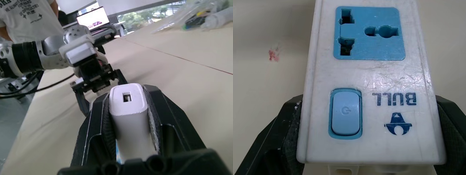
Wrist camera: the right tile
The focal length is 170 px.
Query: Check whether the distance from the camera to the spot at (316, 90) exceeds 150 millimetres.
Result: Nope.
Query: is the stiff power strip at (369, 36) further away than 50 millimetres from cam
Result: Yep.
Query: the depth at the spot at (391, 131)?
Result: 68 millimetres.
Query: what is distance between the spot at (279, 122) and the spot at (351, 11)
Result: 66 millimetres.
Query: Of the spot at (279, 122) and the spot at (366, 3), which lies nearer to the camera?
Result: The spot at (279, 122).
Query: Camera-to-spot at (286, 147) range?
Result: 61 millimetres.
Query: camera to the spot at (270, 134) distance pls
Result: 62 millimetres.
